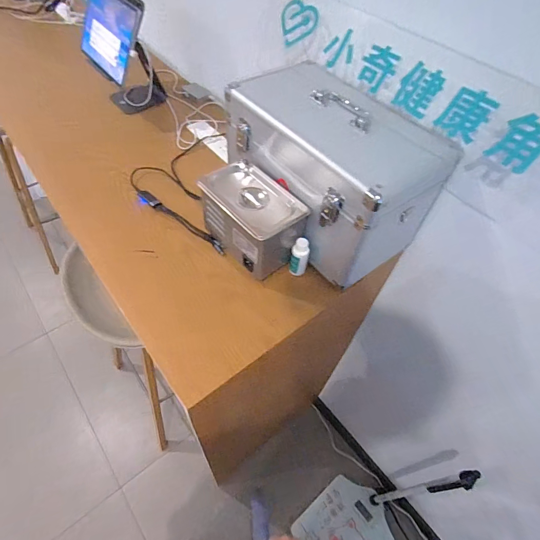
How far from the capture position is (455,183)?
0.57 metres

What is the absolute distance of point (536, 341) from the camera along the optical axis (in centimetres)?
58.4

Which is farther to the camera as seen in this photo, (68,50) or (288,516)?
(288,516)

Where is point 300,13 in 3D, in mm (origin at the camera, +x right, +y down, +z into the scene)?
(53, -453, 615)

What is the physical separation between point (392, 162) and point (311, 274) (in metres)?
0.23

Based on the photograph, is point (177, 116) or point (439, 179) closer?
point (439, 179)

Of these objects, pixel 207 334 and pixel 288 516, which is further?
pixel 288 516

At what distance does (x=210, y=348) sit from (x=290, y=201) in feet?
0.86

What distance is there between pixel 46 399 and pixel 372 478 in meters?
1.41

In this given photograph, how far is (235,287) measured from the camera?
0.61 m

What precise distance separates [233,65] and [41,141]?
50.1 cm

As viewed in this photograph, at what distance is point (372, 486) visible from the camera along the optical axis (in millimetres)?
1363

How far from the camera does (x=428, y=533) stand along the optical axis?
126.8cm

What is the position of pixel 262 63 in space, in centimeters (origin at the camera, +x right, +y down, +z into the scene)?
(-1.7, -47.7, 80.5)

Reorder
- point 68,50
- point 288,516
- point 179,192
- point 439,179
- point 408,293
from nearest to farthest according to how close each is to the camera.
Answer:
point 439,179 < point 179,192 < point 408,293 < point 68,50 < point 288,516

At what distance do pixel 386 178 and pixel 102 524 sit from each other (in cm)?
149.2

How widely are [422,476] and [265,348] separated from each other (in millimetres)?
970

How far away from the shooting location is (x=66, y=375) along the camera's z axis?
5.083 ft

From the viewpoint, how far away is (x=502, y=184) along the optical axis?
0.52 metres

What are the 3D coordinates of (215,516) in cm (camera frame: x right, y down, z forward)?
(-20.3, 91.7, 129.5)

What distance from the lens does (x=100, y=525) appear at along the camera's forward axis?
125.0cm

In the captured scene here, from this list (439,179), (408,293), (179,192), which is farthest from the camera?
(408,293)

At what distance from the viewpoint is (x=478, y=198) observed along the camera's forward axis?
0.56 m
